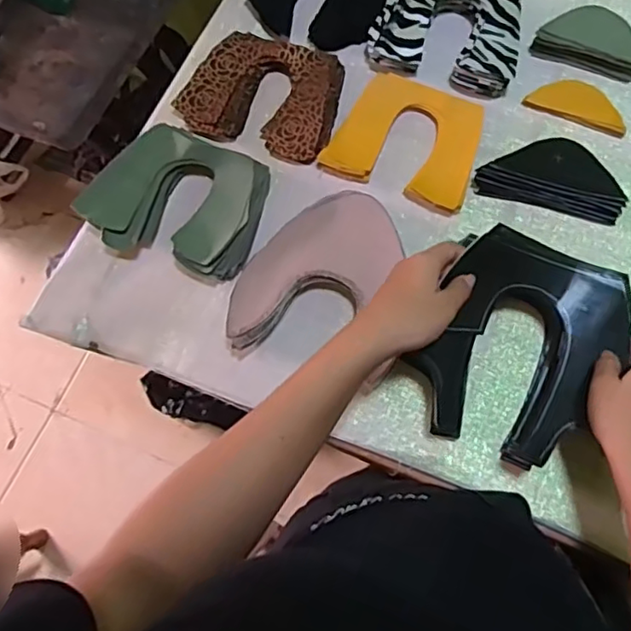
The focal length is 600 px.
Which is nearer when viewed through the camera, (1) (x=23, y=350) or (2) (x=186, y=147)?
(2) (x=186, y=147)

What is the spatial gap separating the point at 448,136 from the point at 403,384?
0.857 ft

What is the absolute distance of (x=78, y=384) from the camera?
149.4 centimetres

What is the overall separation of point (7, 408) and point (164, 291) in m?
1.03

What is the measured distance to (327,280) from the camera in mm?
584

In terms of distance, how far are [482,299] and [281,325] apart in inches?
8.92

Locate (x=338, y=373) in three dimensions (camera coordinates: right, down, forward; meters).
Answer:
(0.019, 0.037, 0.426)

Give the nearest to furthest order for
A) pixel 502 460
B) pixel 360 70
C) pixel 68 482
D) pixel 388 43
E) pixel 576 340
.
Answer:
pixel 576 340
pixel 502 460
pixel 388 43
pixel 360 70
pixel 68 482

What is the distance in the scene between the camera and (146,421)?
1444 mm

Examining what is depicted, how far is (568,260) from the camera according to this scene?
494 mm

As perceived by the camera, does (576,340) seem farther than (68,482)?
No

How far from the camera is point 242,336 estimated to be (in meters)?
0.58

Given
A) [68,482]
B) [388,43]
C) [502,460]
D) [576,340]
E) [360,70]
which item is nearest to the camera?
[576,340]

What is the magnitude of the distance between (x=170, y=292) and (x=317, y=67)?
294 millimetres

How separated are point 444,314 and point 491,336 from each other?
6.13 inches

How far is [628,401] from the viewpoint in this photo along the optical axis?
1.353 ft

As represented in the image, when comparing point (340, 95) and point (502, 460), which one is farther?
point (340, 95)

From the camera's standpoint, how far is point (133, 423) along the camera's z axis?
145.9 centimetres

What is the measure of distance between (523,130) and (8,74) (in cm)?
62.1

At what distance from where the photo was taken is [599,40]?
0.58 m

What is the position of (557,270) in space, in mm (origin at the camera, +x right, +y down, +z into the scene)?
(211, -39, 493)

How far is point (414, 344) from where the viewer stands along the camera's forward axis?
1.424 ft

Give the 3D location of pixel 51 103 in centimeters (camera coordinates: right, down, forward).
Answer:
(-30.9, -26.0, 75.2)
